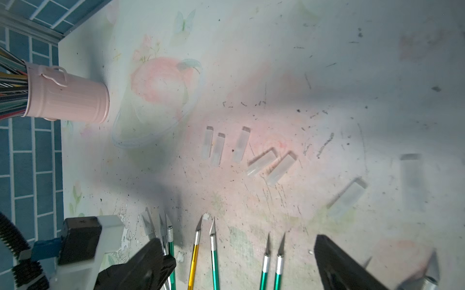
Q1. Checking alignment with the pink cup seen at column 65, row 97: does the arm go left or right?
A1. left

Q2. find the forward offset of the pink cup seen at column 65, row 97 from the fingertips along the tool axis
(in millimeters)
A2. 251 millimeters

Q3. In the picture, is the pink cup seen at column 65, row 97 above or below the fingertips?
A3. above

